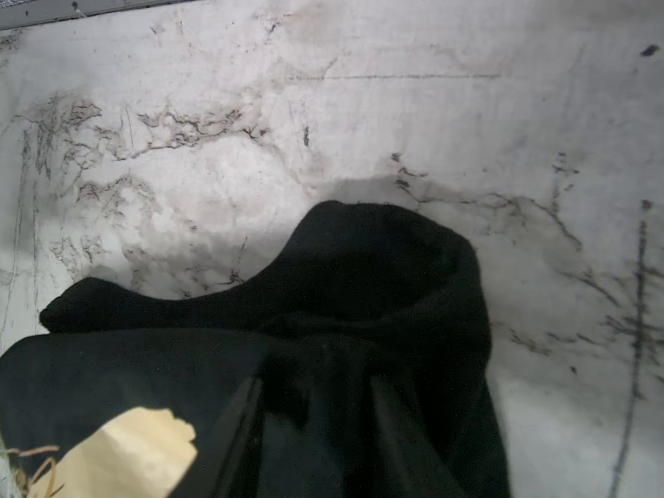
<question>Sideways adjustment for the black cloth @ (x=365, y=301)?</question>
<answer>right 17 mm</answer>
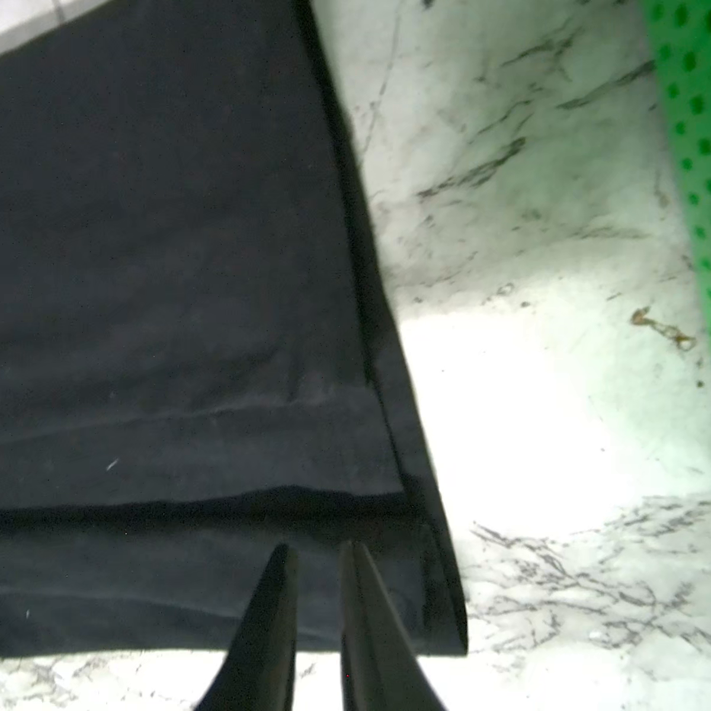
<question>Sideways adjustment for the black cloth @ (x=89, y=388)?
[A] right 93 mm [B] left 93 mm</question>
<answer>[B]</answer>
